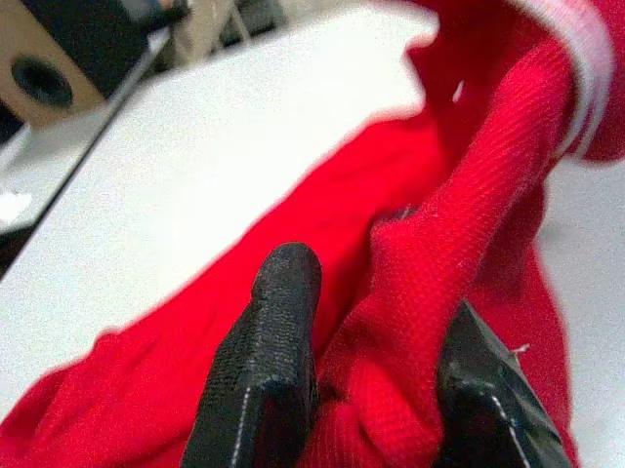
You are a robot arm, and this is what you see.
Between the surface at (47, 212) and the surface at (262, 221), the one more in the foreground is the surface at (262, 221).
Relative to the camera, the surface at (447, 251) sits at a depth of 2.3in.
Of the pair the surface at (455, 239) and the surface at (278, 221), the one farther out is the surface at (278, 221).
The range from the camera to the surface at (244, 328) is 2.6in.
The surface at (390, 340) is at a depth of 2.4in.
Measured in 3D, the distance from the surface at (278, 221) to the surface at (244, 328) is 11.4in.
